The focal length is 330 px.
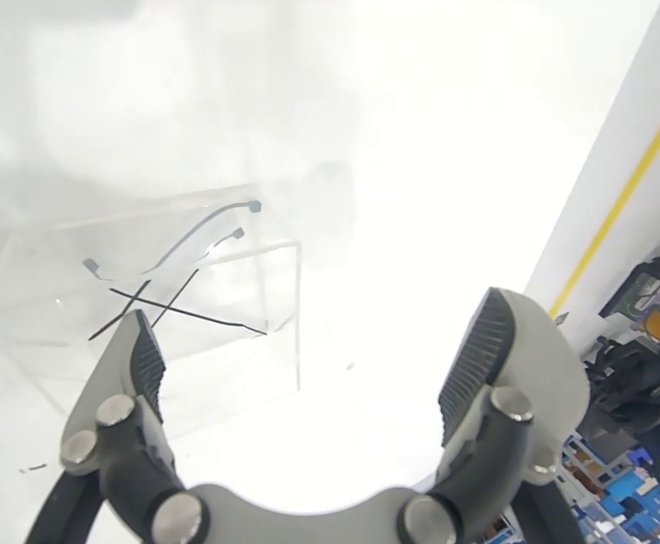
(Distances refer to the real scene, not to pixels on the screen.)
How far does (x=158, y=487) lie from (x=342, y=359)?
0.200m

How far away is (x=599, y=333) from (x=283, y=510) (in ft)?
10.955

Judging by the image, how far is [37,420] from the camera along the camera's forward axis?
15.6 centimetres

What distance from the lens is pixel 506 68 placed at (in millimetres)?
170

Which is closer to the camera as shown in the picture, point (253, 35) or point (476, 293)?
point (253, 35)

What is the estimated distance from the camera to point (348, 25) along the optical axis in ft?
0.413

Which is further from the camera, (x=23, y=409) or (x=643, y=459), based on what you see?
(x=643, y=459)

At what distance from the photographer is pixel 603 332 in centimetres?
288.2

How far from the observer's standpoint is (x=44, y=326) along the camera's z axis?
13.1 centimetres

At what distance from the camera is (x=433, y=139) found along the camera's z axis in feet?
0.570

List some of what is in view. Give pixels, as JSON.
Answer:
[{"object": "clear plastic box", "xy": [278, 292]}]

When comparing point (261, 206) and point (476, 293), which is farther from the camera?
point (476, 293)

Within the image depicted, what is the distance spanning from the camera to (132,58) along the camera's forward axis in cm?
10.1

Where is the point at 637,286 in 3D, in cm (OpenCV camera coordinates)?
(196.6, 10.3, 229.8)

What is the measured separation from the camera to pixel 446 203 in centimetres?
20.5

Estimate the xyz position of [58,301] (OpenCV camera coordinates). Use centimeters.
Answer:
(-11.3, 1.3, 12.9)

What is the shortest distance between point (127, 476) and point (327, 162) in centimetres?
13.4

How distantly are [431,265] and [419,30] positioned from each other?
0.137 metres
